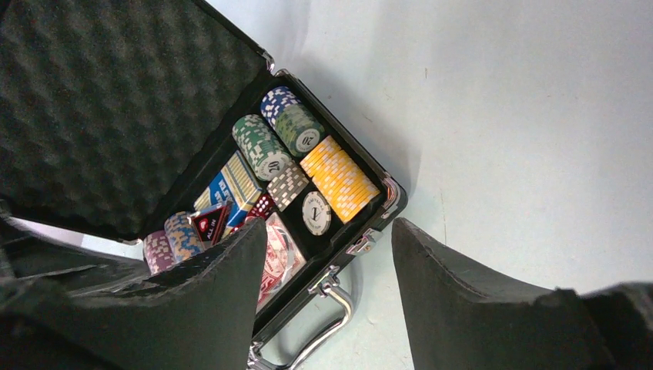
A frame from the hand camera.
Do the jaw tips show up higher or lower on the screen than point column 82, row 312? The jaw tips are higher in the image.
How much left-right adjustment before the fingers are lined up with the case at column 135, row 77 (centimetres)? About 18.9 cm to the left.
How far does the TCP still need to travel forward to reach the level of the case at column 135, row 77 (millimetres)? Roughly 204 mm.
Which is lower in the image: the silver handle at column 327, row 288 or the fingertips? The silver handle at column 327, row 288 is lower in the image.
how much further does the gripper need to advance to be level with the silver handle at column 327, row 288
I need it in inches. Something like 1.0 in.
